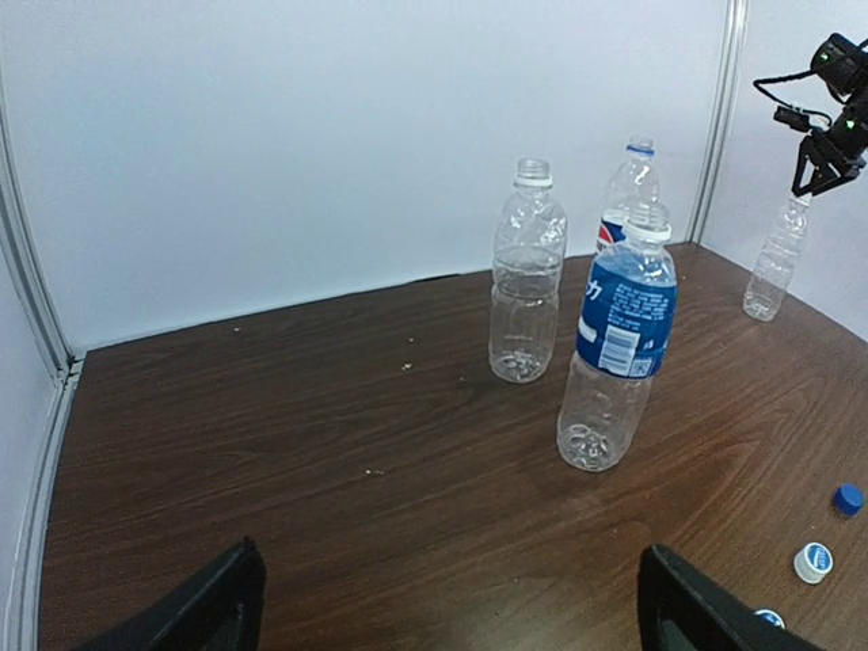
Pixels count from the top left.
Quick check: width of the bottle located at (532, 231), in centimetres? No need to be exact. Digits only.
Answer: 6
Measure how far the cap located at (811, 563) and the bottle located at (532, 231) are from each other. Measure in centimetres. No need to be exact. Digits only.
Answer: 35
